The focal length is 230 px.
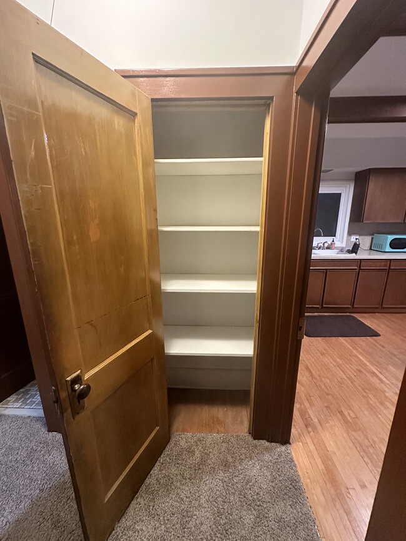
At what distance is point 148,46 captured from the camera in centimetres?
117

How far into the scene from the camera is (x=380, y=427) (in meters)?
1.81

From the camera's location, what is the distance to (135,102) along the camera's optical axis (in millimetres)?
1082

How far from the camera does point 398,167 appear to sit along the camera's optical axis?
3461 millimetres

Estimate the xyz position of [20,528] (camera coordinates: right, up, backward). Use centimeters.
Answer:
(-94, -133, -121)

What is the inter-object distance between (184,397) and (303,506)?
108 centimetres

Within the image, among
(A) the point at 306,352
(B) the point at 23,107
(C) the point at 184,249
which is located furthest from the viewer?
(A) the point at 306,352

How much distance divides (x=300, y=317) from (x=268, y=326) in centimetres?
19

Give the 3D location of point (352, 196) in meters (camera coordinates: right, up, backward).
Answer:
(2.50, 1.23, -3.93)

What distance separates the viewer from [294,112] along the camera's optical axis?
1.14m

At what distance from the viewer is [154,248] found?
1292 millimetres

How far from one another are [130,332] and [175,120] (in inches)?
59.6

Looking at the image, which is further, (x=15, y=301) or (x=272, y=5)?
(x=15, y=301)

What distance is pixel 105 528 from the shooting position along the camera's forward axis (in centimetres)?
113

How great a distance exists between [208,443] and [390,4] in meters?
2.21

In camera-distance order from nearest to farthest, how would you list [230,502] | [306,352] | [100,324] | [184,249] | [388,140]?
[100,324], [230,502], [184,249], [306,352], [388,140]

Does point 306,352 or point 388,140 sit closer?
point 306,352

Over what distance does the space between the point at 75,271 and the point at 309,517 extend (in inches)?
67.4

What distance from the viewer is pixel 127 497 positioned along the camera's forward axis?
4.17 ft

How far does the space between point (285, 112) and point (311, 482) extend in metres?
2.10

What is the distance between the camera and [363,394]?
214cm

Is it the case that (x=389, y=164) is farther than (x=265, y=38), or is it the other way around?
(x=389, y=164)

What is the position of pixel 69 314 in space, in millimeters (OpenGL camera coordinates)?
(-496, -164, -869)
